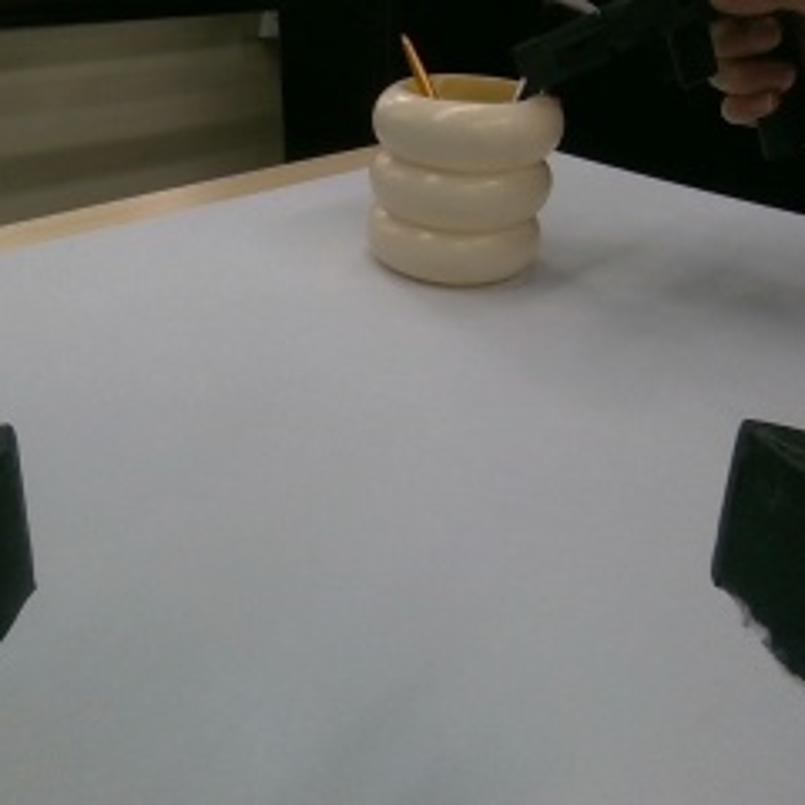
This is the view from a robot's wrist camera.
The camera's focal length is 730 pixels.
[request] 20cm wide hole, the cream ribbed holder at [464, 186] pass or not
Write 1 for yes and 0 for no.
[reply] 1
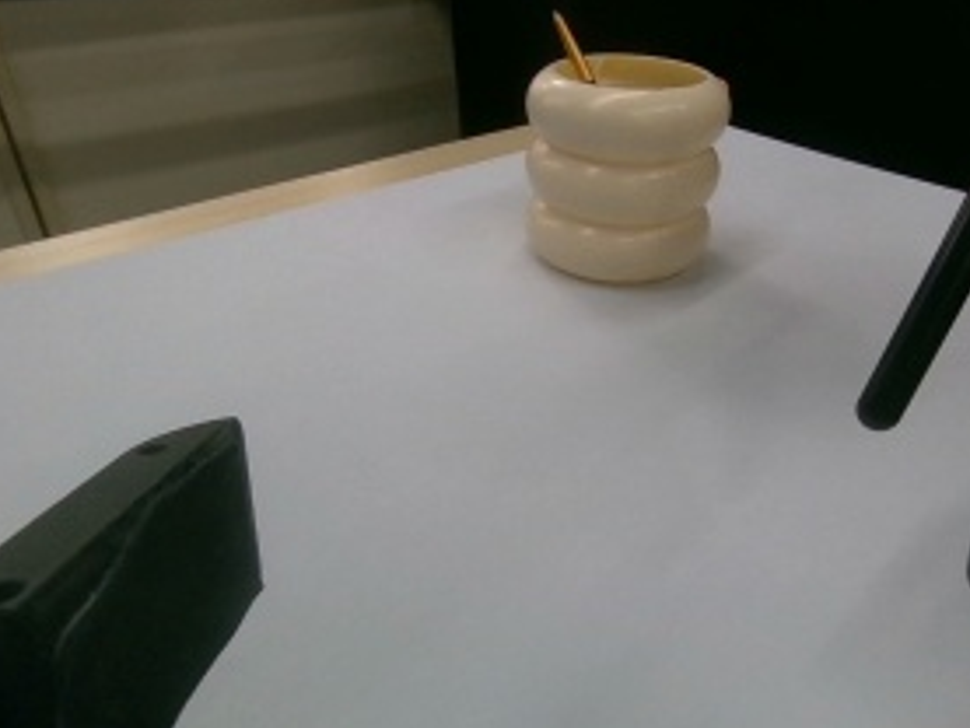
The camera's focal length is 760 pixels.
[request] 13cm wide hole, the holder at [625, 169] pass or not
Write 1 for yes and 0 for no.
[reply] 1
